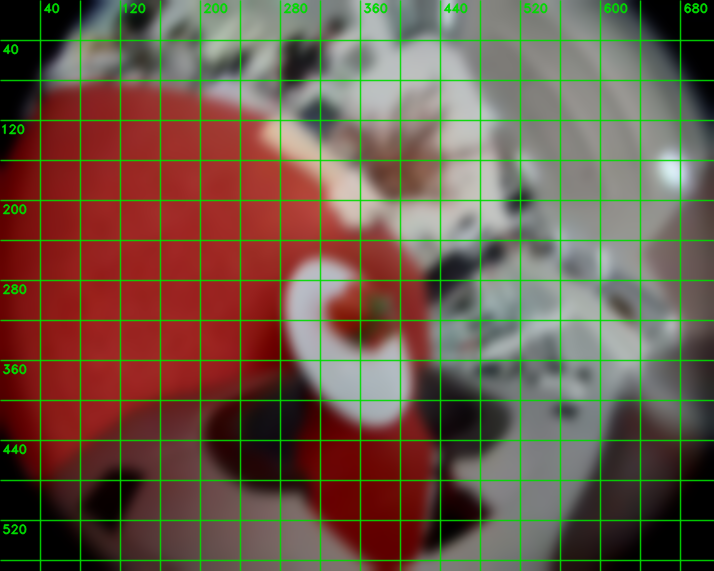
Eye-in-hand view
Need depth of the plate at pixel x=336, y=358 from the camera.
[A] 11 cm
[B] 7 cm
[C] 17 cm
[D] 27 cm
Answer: [A] 11 cm
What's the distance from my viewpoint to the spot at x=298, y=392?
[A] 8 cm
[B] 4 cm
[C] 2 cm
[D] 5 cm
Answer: [A] 8 cm
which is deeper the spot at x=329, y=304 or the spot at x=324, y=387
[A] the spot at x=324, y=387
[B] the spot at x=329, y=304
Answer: [B] the spot at x=329, y=304
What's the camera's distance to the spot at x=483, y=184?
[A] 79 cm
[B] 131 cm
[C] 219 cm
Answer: [C] 219 cm
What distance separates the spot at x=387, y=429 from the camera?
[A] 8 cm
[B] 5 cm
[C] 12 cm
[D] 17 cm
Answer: [C] 12 cm
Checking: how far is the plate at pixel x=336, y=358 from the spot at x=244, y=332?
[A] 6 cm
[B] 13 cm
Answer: [A] 6 cm
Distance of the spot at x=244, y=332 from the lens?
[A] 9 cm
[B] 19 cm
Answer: [A] 9 cm
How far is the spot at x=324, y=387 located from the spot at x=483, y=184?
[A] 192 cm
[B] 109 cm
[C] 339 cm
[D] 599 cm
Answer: [C] 339 cm
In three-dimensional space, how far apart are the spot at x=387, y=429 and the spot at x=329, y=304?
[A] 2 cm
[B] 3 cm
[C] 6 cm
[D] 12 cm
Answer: [D] 12 cm
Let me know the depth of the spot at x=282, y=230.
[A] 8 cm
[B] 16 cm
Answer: [B] 16 cm
